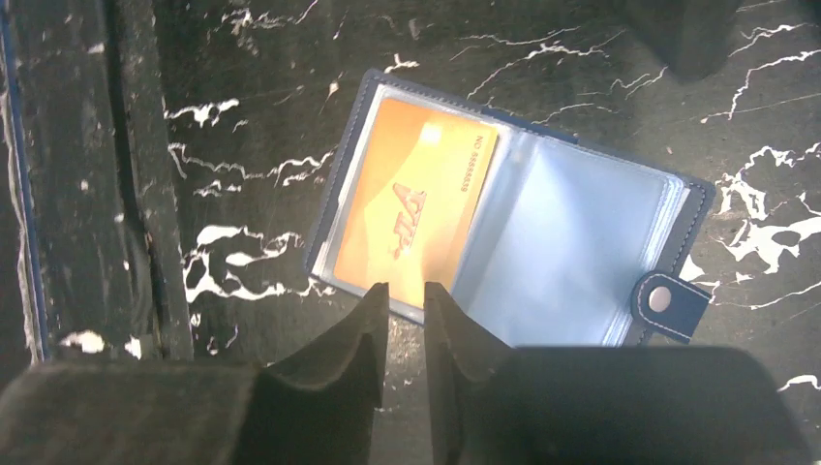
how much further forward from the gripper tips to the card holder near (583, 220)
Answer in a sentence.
The card holder is 0.060 m ahead.
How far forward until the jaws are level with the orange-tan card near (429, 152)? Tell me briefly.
0.095 m in the pointing direction.
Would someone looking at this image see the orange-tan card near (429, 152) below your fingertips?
No.
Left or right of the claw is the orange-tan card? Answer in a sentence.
For the orange-tan card, it's right.
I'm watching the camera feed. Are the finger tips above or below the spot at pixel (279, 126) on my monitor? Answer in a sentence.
The finger tips appear below the spot at pixel (279, 126) in the 2D image.
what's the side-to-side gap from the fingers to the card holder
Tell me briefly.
0.096 m to the right.
